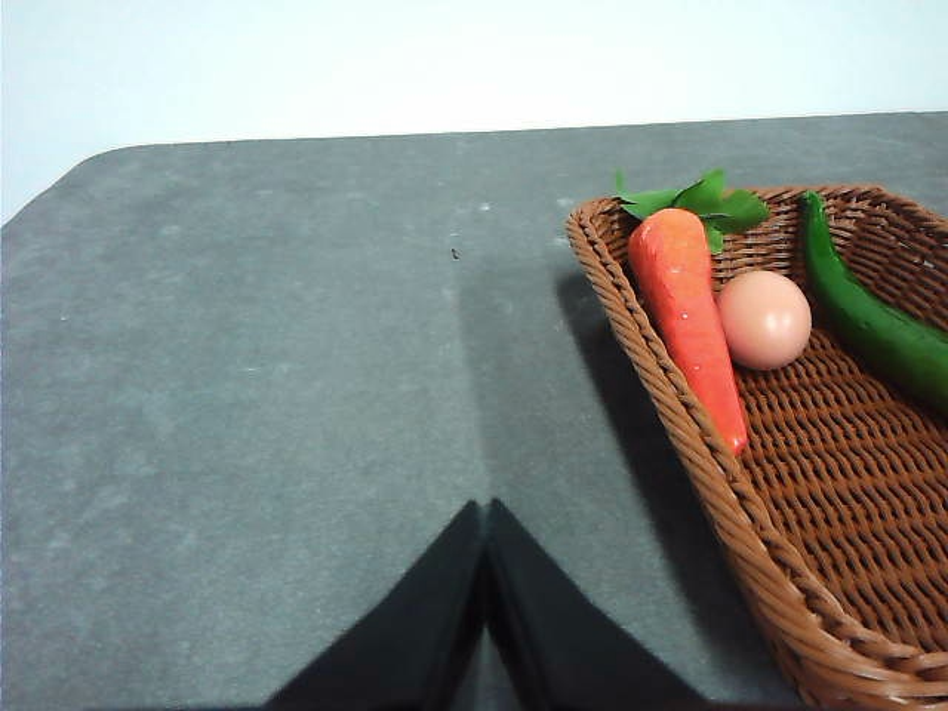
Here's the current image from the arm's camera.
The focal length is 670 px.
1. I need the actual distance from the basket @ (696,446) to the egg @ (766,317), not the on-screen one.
Close to 12.8 cm.
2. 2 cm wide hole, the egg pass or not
no
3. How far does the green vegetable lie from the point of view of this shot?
33.2 cm or so.
